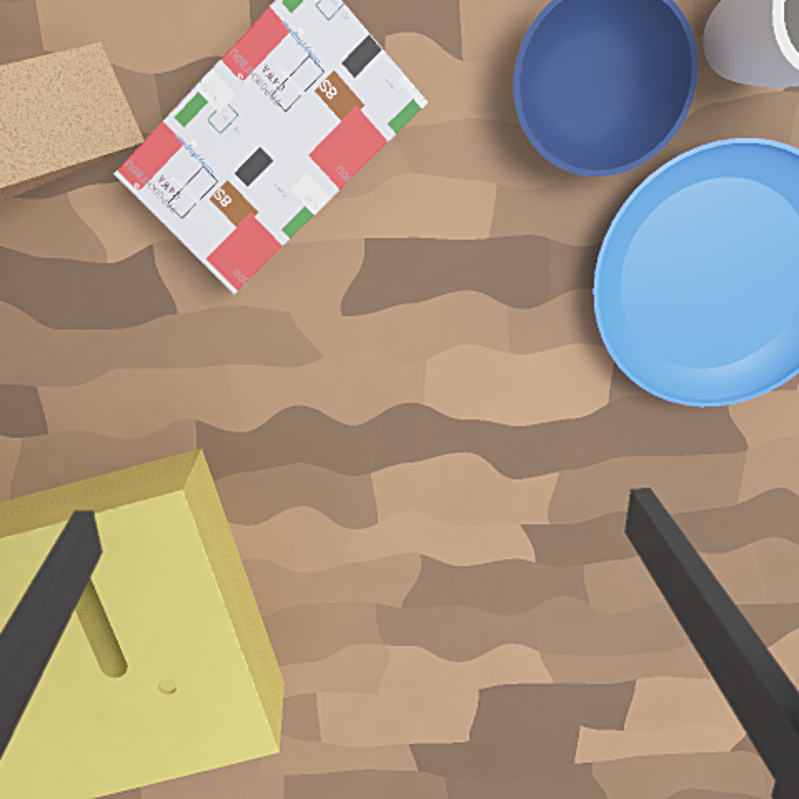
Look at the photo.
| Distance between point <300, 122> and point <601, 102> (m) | 0.155 m |
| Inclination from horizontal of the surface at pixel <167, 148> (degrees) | 0 degrees |
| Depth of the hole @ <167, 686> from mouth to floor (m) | 0.003 m |
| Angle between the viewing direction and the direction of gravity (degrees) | 18 degrees |
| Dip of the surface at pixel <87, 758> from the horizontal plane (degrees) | 0 degrees |
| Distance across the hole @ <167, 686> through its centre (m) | 0.010 m |
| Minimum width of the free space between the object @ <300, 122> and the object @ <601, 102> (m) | 0.041 m |
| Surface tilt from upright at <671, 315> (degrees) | 90 degrees |
